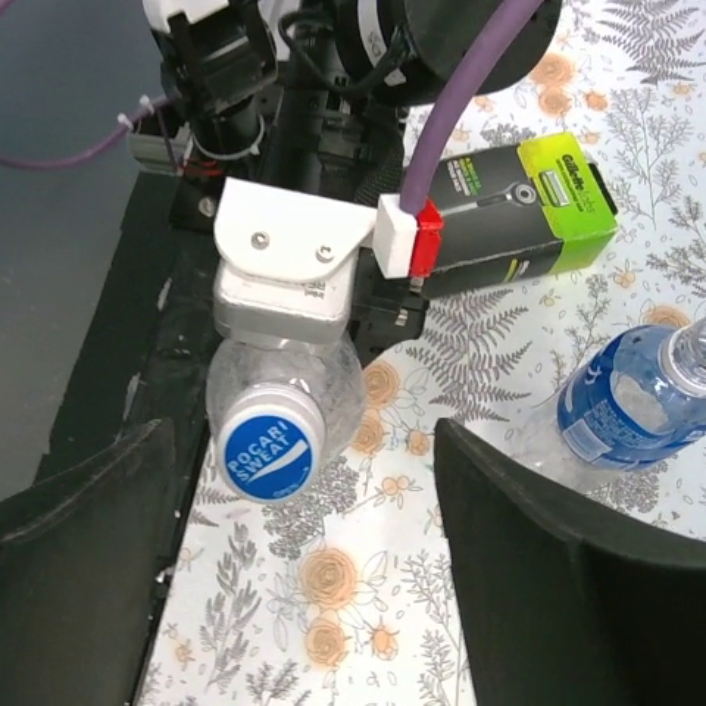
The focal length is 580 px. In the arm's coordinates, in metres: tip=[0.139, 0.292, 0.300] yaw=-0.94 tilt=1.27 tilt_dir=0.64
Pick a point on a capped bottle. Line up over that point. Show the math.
Capped bottle: at (334, 390)
Going straight down, the gripper lands at: (304, 442)
Error right in the image ≈ 0.009 m
Error up in the image ≈ 0.026 m
Image right, in the arm's axes = (cos(yaw), sin(yaw)) = (cos(-0.94), sin(-0.94)) = (0.590, -0.808)
Image up, in the arm's axes = (-sin(yaw), cos(yaw)) = (0.808, 0.590)
Move = error right * image right + error up * image up = 0.009 * (0.590, -0.808) + 0.026 * (0.808, 0.590) = (0.026, 0.008) m
New position = tip + move = (0.139, 0.292) + (0.026, 0.008) = (0.165, 0.300) m
Length of the move = sqrt(0.026^2 + 0.008^2) = 0.027 m
Lined up before moving (within 0.02 m)? 0.027 >= 0.02, so no
